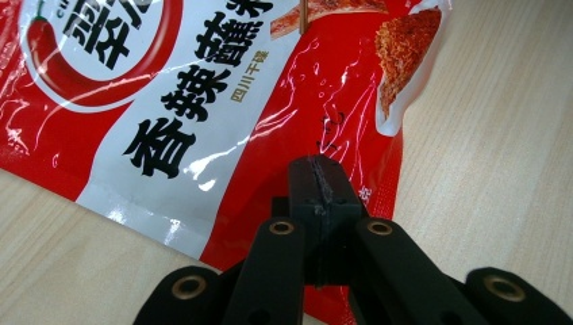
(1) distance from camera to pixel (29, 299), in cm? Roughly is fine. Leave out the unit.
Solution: 12
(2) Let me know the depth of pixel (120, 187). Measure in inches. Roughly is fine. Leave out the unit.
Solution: 5
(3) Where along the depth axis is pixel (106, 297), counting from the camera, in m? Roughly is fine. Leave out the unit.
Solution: 0.12
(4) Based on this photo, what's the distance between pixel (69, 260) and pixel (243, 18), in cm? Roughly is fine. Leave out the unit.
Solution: 13
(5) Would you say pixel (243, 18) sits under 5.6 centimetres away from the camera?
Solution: no
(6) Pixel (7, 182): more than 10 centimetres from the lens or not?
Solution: yes
